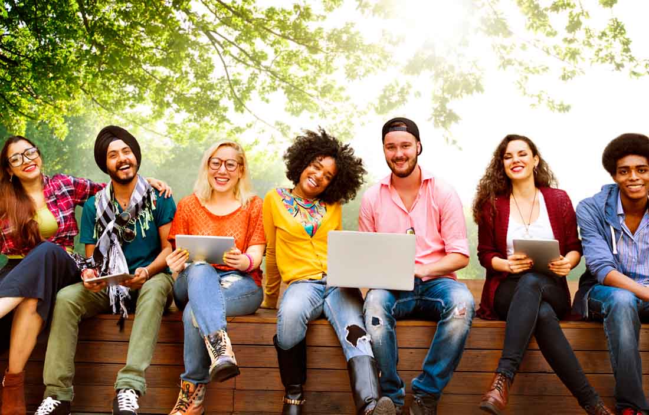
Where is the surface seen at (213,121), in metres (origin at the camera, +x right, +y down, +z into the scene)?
(-1.23, -0.95, 6.33)

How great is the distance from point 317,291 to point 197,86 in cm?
430

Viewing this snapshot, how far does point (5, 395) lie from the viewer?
2396mm

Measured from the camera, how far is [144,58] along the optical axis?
6.19m

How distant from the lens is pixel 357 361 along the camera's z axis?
2.26 meters

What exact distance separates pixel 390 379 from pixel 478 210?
997 mm

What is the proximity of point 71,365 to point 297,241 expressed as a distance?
3.67ft

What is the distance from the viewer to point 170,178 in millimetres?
6266

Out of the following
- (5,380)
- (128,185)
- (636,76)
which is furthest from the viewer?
(636,76)

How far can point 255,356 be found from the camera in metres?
2.67

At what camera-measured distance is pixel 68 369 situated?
244 cm

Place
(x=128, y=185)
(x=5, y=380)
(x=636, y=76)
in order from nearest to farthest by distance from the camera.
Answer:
1. (x=5, y=380)
2. (x=128, y=185)
3. (x=636, y=76)

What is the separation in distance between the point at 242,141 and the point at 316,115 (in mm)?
867

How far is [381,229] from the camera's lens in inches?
111

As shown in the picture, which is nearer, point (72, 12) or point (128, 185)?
point (128, 185)

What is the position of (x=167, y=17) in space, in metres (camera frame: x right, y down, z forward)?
(-1.68, -2.03, 6.10)

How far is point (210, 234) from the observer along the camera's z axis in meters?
2.74

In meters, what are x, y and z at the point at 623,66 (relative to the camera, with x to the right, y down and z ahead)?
(3.07, -1.44, 5.87)

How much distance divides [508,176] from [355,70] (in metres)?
3.48

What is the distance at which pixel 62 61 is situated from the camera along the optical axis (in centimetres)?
593

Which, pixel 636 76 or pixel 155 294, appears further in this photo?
pixel 636 76

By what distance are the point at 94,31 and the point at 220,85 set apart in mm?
1385
